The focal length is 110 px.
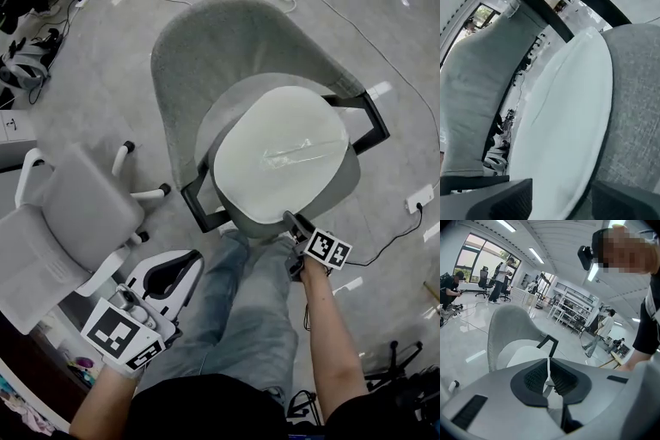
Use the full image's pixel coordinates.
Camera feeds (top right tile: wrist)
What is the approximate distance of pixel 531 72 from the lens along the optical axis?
2.281 meters

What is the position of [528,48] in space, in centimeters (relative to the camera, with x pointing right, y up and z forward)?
(-6.3, 17.8, 32.0)

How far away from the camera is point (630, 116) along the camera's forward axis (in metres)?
0.094

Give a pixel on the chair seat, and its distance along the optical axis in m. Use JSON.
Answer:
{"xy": [647, 100], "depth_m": 0.085}

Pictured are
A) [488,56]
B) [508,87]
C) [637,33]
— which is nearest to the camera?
[637,33]

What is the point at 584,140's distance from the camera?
4.84 inches

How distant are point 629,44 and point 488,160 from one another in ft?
5.869

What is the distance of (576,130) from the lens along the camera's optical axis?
5.43 inches

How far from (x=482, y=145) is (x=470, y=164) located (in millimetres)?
72

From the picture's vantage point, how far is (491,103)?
0.362 m

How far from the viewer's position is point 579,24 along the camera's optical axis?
1342 mm

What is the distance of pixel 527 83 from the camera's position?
2211 millimetres

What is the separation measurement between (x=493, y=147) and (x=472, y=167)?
1500mm

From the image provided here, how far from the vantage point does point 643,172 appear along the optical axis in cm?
6.5

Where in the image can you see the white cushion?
(559, 122)

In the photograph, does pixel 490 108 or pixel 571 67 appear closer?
pixel 571 67

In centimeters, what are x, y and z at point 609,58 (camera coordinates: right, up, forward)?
(7.4, 6.8, 13.3)

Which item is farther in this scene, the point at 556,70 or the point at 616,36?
the point at 556,70

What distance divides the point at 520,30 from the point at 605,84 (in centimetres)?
26.2
